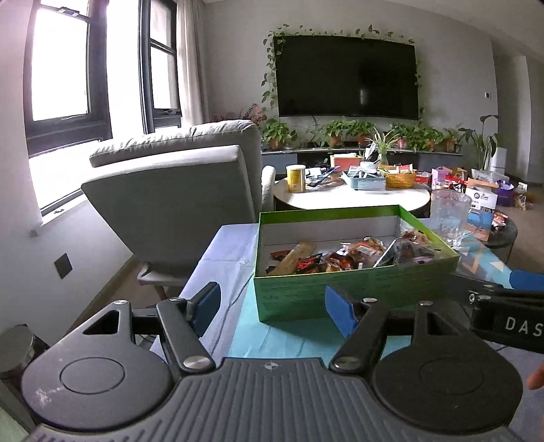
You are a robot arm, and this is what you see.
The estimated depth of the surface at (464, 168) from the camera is 2.539 m.
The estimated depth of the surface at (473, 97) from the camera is 2.269 m.
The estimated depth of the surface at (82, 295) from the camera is 0.940 m.
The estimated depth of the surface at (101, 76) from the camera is 1.111 m.
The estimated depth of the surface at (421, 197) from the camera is 1.005 m.
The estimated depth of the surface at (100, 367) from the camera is 0.048 m.
